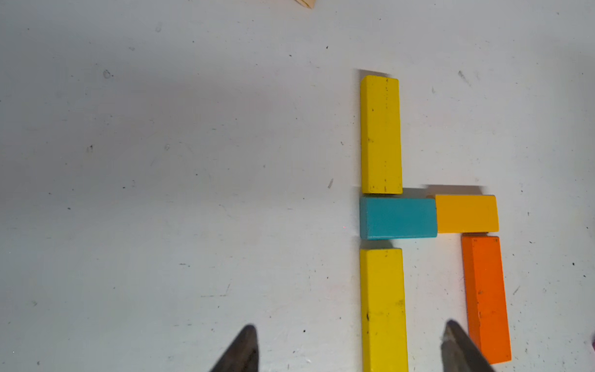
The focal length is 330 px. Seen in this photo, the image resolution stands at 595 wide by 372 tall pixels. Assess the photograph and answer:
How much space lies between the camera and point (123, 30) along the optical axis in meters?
0.24

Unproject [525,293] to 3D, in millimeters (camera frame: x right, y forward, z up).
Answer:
(202, 272, -89)

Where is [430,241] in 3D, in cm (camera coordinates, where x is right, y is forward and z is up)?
(11.1, 26.2, -4.2)

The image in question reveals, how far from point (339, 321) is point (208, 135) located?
156mm

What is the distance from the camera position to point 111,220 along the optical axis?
22.9 cm

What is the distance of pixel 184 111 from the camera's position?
9.57 inches

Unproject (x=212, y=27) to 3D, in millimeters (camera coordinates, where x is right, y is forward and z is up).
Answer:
(-63, 252, 113)

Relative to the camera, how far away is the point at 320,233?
249 millimetres

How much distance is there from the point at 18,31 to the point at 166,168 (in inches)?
4.80

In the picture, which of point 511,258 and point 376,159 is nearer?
point 376,159

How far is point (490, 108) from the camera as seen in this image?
0.29m

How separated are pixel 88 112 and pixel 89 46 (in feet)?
0.14

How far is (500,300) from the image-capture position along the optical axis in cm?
25.2

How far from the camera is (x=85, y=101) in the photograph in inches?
9.21

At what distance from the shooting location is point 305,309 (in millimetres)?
242

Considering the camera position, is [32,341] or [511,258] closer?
[32,341]

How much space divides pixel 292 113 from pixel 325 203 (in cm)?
7.1

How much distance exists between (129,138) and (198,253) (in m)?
0.09

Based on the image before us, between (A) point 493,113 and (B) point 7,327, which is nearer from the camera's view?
(B) point 7,327

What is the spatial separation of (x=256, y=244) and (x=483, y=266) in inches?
7.06

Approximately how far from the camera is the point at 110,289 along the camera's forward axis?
0.740 feet
